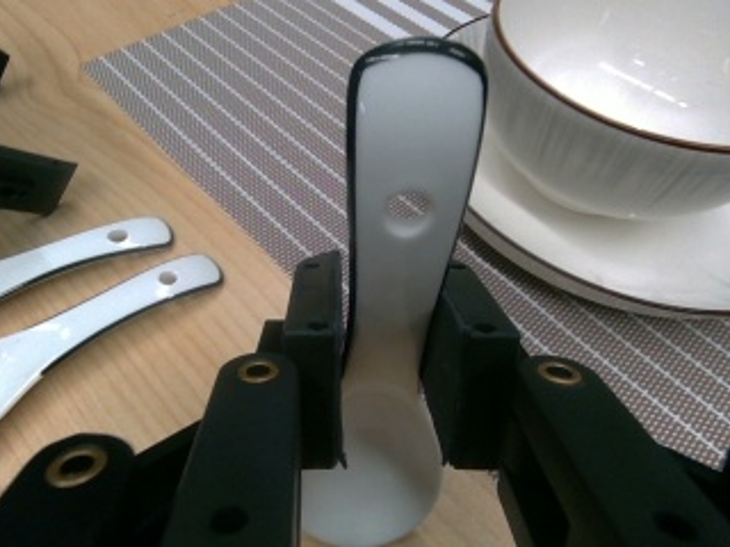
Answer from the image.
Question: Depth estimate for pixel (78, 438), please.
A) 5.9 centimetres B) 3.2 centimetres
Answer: A

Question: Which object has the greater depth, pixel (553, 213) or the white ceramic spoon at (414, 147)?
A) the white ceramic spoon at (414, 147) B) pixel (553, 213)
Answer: B

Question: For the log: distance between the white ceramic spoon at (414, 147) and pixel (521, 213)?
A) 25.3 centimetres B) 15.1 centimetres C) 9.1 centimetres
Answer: B

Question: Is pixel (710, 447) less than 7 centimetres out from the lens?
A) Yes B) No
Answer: B

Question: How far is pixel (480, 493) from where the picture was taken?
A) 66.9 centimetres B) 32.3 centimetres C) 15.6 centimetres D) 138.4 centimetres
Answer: C

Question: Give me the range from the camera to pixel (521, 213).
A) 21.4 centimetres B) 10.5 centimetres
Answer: A

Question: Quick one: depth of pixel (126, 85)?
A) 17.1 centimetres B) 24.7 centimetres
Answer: B

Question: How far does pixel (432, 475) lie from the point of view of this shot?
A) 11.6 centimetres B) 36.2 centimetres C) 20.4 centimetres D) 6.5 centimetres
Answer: A

